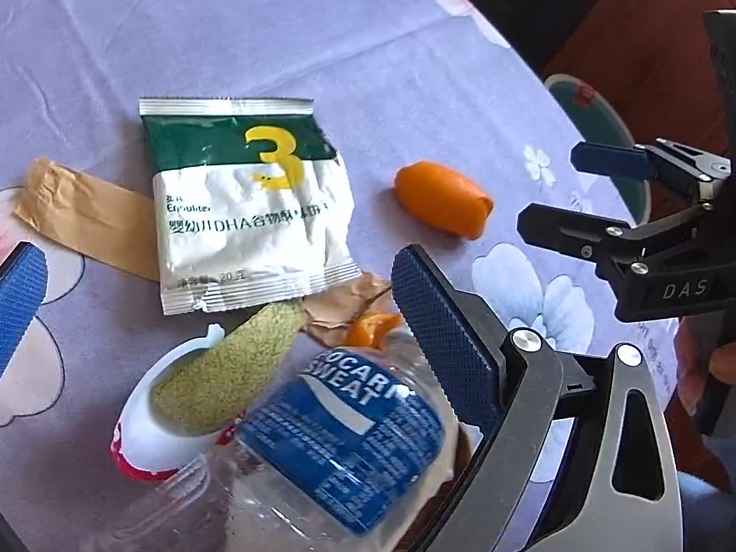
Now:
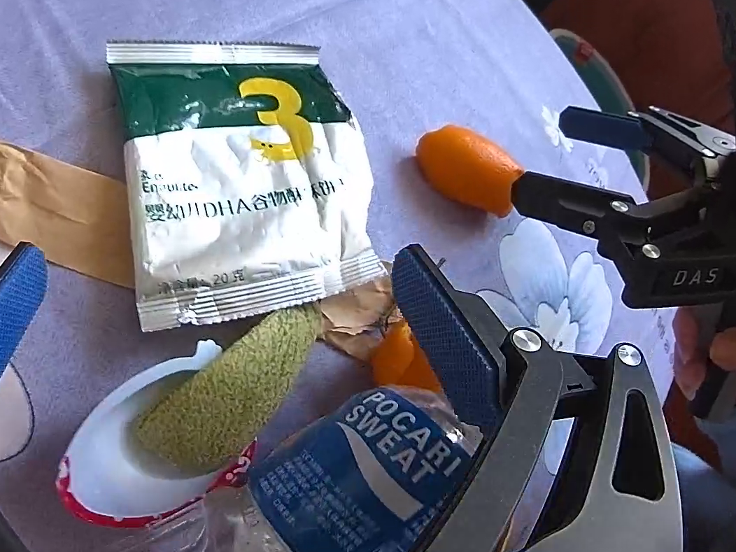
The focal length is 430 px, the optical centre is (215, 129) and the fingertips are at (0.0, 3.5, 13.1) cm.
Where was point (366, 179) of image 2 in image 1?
[348, 204]
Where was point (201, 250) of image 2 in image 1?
[212, 256]
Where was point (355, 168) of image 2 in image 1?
[339, 196]
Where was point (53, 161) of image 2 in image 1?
[97, 180]
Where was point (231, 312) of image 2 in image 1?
[234, 303]
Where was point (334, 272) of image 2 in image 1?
[318, 275]
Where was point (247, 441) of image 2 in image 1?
[242, 405]
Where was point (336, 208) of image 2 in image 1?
[321, 226]
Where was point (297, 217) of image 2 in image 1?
[288, 232]
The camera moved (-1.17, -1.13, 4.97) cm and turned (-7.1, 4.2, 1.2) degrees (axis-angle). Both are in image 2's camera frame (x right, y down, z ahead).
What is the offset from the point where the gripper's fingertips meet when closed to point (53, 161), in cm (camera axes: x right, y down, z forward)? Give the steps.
Match in image 1: (97, 180)
Lens distortion: small
With the camera's turn undone = (97, 180) rotated by (7.1, -4.2, -1.2) degrees = (64, 130)
Shift in y = 130 - 161 = -31 px
Pixels from centre = 130 - 129 = 1 px
Depth = (focal length × move down - pixels from centre × move ahead) / shift = (430 × (-1.13) - 1 × 4.97) / (-31) = (-485.9 - 4.97) / (-31) = -490.87 / (-31) = 15.8 cm
Right of the camera ≈ -6.3 cm
Down from the camera ≈ 1.2 cm
Offset = (right, down, depth) - fingertips = (-6.3, 1.2, 15.8) - (0.0, 3.5, 13.1) = (-6.3, -2.3, 2.7) cm
Between the fingers? no
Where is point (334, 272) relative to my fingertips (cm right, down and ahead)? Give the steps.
Match in image 1: (318, 275)
Lens distortion: small
With the camera's turn undone = (318, 275) rotated by (7.1, -4.2, -1.2) degrees = (285, 214)
Shift in y = 214 - 272 = -58 px
Pixels from centre = 214 - 129 = 85 px
Depth = (focal length × move down - pixels from centre × move ahead) / shift = (430 × (-1.13) - 85 × 4.97) / (-58) = (-485.9 - 422.45) / (-58) = -908.35 / (-58) = 15.7 cm
Right of the camera ≈ 4.6 cm
Down from the camera ≈ 5.6 cm
Offset = (right, down, depth) - fingertips = (4.6, 5.6, 15.7) - (0.0, 3.5, 13.1) = (4.6, 2.1, 2.6) cm
Between the fingers? no
